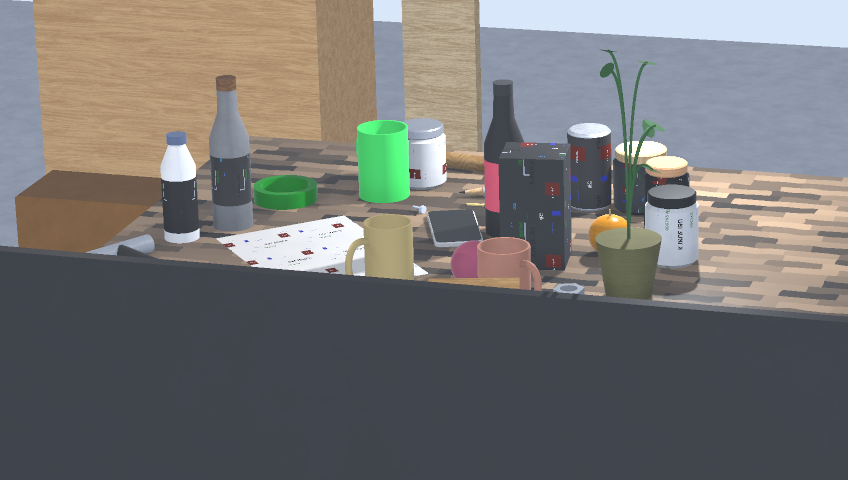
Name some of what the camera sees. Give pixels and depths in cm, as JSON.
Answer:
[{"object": "bottle", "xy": [179, 191], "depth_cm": 438.6}, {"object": "phone", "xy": [453, 227], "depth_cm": 442.1}]

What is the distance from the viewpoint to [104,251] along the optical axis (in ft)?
14.159

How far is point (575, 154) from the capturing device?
176.11 inches

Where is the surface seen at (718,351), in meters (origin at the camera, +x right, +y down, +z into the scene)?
(0.365, 0.138, 3.685)

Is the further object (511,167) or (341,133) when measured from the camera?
(341,133)

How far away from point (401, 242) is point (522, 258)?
17.1 cm

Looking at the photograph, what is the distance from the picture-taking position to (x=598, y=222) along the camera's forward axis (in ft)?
14.071

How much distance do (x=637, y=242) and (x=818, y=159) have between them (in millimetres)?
3717

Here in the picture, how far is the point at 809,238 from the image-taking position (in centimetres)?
435.5

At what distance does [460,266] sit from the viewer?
416.6cm

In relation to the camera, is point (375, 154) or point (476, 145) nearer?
point (375, 154)

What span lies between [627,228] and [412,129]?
58.1 centimetres

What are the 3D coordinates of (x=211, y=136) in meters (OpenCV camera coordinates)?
(-0.316, -0.154, 4.426)

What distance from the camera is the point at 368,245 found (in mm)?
4117

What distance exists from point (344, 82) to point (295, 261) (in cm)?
320.0

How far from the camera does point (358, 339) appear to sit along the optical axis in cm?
383.4

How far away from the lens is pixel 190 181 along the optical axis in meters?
4.389

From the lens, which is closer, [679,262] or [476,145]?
[679,262]
